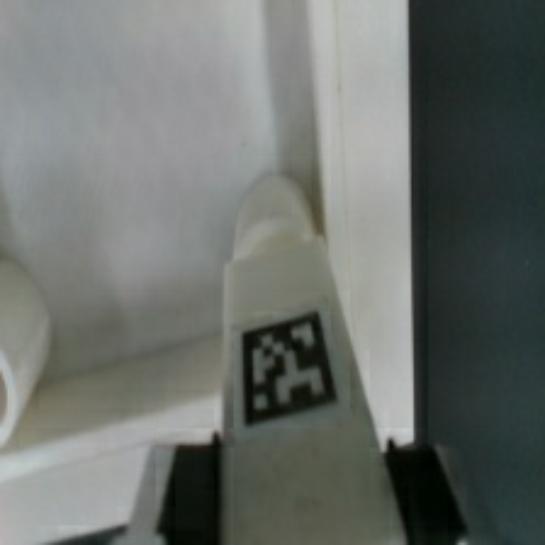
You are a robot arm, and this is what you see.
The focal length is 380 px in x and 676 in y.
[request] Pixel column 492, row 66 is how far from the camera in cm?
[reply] Somewhere near 14.6 cm.
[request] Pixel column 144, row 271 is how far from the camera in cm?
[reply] Somewhere near 16.2 cm.
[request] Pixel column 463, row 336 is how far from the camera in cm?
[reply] Somewhere near 17.4 cm.
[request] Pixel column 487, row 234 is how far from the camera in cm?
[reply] Somewhere near 16.2 cm.
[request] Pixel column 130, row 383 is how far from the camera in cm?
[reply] Somewhere near 16.3 cm.
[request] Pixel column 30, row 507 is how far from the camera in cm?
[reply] Somewhere near 15.7 cm.
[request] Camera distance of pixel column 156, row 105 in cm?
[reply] Roughly 14.6 cm from the viewpoint.
